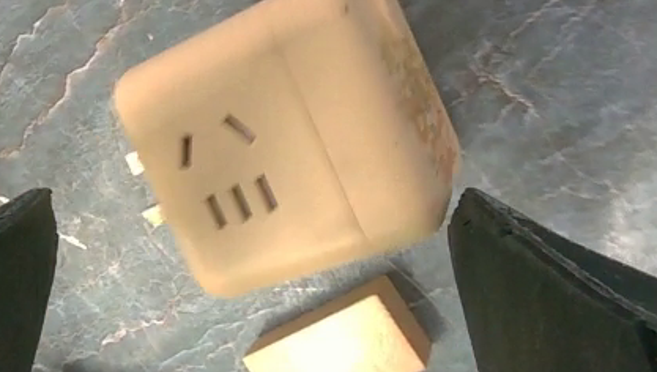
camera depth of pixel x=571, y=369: 4 in
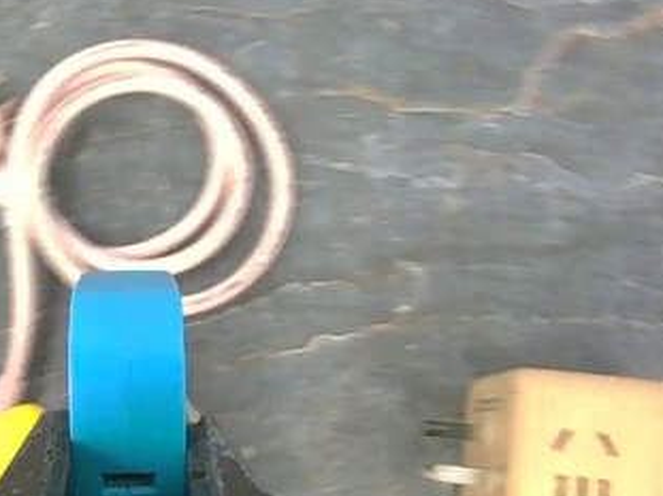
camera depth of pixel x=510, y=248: 14 in
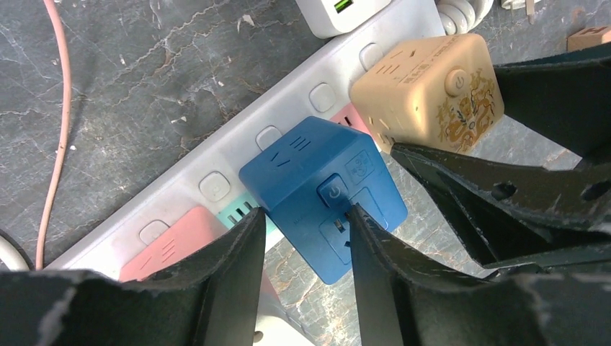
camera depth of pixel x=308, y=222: 6 in
